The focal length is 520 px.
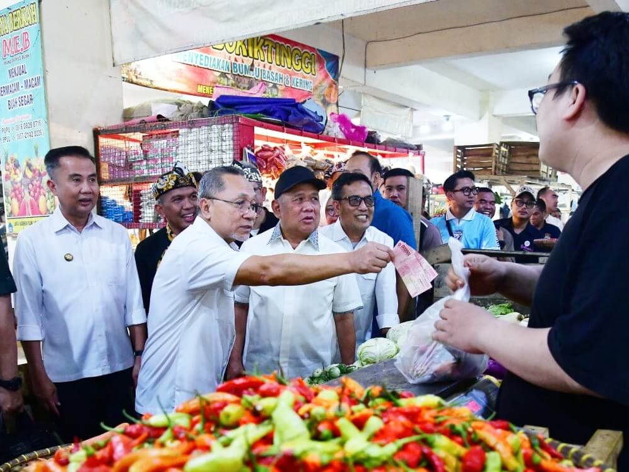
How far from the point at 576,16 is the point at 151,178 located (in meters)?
5.88

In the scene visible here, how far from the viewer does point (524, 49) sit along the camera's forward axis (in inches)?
295

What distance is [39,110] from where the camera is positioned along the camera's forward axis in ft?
16.9

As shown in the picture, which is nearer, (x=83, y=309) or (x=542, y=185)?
(x=83, y=309)

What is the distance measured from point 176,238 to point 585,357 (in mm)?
2091

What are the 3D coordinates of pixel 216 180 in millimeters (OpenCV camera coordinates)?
(-516, -292, 2767)

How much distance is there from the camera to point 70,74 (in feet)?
17.3

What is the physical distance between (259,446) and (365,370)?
122cm

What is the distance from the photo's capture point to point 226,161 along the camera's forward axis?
4.95 metres

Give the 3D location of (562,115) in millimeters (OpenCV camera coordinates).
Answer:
(658, -319, 1341)

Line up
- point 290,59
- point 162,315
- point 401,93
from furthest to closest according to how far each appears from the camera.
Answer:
point 401,93 → point 290,59 → point 162,315

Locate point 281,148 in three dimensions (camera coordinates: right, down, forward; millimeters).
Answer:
(-358, -964, 5728)

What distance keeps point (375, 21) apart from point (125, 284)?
6.33 metres

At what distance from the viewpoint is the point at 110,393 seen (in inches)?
137

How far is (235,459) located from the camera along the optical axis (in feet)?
3.21

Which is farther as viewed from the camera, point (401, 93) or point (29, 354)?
point (401, 93)

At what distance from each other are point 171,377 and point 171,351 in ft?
0.43

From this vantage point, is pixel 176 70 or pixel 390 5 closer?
pixel 390 5

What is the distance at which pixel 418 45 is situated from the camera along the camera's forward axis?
847 centimetres

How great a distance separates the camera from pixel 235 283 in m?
2.43

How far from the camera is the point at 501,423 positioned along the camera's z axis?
4.02 ft

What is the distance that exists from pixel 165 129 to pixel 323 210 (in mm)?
1862

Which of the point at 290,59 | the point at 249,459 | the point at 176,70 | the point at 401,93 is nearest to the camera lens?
the point at 249,459
